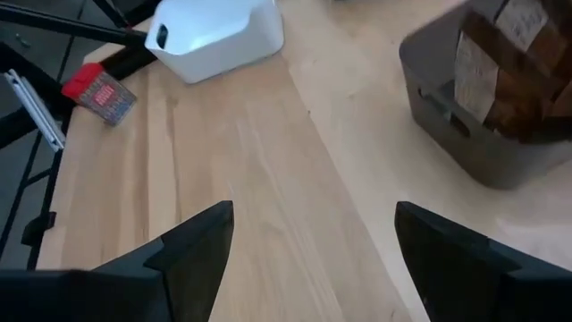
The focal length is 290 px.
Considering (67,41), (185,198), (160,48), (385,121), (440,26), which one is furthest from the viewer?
(67,41)

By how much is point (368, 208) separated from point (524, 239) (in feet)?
0.381

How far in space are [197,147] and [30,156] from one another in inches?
110.00

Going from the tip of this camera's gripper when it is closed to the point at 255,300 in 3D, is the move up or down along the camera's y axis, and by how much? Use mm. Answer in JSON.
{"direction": "down", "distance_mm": 107}

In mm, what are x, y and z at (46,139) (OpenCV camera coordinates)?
(-442, -42, 527)

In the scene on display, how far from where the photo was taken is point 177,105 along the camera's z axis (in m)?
0.459

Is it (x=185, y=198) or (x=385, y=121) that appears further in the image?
(x=185, y=198)

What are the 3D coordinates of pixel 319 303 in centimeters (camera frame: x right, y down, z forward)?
(2.8, 11.9, 24.3)

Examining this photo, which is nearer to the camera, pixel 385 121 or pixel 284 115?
pixel 385 121

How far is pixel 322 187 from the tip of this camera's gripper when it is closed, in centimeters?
18.9

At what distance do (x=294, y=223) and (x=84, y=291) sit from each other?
0.255 meters

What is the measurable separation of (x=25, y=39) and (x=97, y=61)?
4.480 meters

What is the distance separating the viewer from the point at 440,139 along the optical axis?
26.4 centimetres

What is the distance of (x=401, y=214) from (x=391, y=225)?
0.165m

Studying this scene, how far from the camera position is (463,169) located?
25.5 centimetres

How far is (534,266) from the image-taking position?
0.198 feet

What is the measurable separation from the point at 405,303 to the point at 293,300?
9.1cm

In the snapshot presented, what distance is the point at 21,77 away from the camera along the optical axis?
1.674ft

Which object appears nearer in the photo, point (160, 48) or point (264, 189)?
point (264, 189)

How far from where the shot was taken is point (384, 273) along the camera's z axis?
0.237 metres

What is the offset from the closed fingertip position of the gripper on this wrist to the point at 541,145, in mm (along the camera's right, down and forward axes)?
(139, -29, 60)

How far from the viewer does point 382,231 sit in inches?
10.01

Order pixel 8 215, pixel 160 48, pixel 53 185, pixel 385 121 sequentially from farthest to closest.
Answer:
pixel 8 215
pixel 53 185
pixel 160 48
pixel 385 121

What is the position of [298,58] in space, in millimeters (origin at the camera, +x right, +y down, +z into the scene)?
(17, -148, 411)

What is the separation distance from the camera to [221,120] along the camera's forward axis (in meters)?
0.404

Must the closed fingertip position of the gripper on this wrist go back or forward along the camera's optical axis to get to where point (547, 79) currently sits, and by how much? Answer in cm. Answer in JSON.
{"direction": "forward", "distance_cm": 3.5}

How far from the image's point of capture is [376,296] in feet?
0.757
